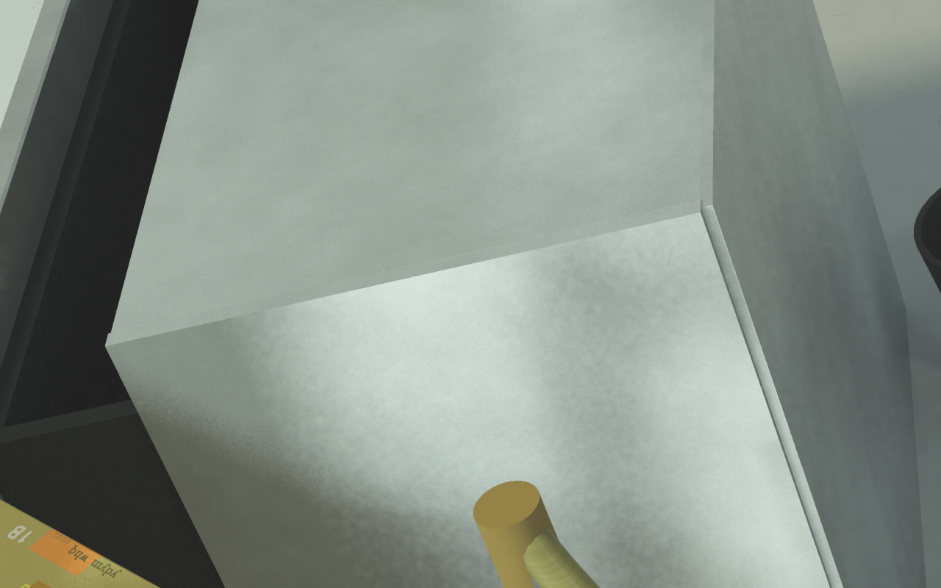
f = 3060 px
Q: how far between pixel [923, 228] and pixel [883, 172]
(in m)
A: Approximately 0.18 m.
Q: how far between pixel [912, 445] and pixel [54, 125]
(in m)
A: Approximately 0.38 m.
Q: how far between pixel [933, 273] and pixel [170, 212]
(in m)
A: Approximately 0.38 m.
